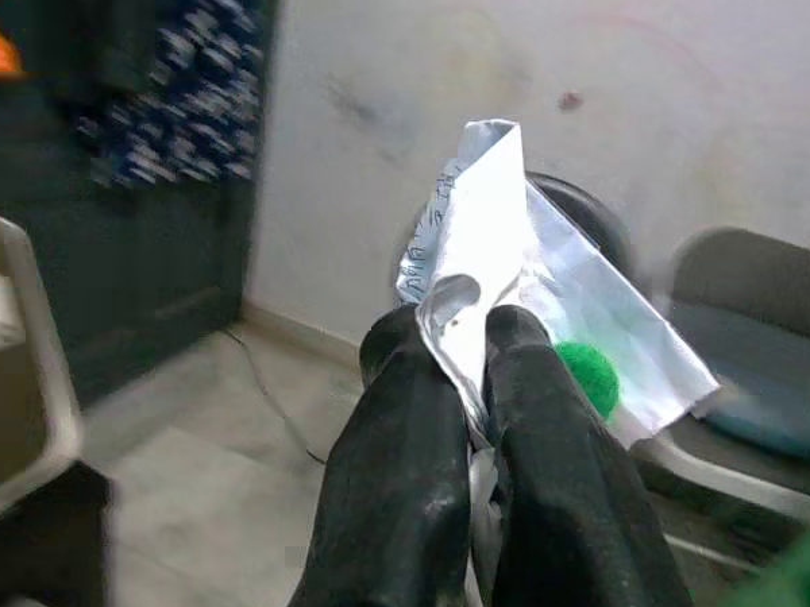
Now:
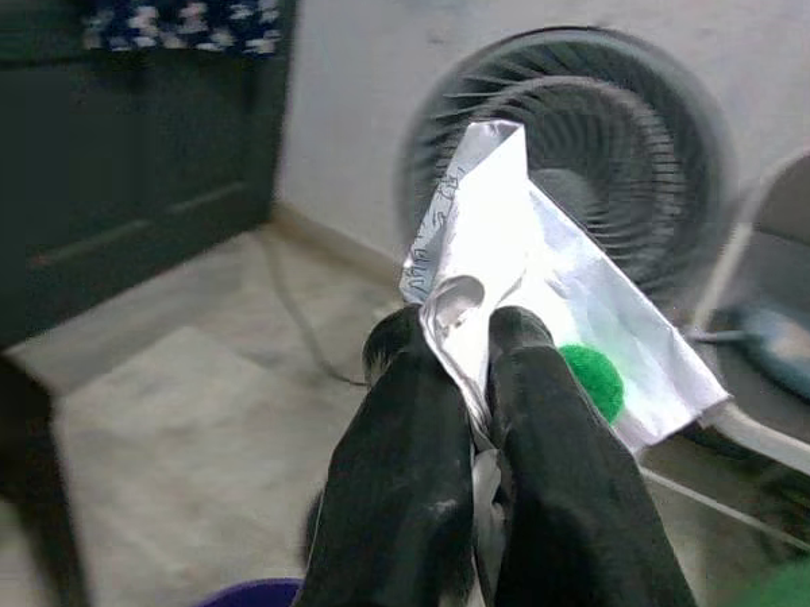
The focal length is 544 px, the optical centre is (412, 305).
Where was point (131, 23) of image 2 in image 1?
[130, 158]
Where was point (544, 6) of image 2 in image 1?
hidden
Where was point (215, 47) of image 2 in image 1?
[197, 173]
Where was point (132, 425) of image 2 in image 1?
[131, 526]
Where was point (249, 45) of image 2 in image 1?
[227, 167]
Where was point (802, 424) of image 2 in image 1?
[733, 457]
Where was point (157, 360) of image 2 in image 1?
[148, 462]
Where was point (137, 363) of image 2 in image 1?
[129, 466]
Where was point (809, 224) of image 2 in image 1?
[712, 289]
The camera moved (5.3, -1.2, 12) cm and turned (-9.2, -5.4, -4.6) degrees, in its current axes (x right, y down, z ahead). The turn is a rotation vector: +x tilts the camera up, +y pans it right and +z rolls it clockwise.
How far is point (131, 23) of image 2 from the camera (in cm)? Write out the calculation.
In image 1: (130, 158)
Lens distortion: small
Without the rotation = (130, 158) rotated by (9.2, 5.4, 4.6) degrees = (194, 47)
Parallax in x = 194 − 131 = 63 px
Pixels from centre = 194 − 412 = -218 px
Depth = (focal length × move right − pixels from centre × move ahead) ÷ parallax = (544 × 5.3 − (-218) × 12) ÷ 63 = (2883.2 − (-2616)) ÷ 63 = 5499.2 ÷ 63 = 87.3 cm
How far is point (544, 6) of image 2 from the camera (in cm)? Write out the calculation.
In image 1: hidden, so can't triangulate
Estimated depth ≈ 106.7 cm
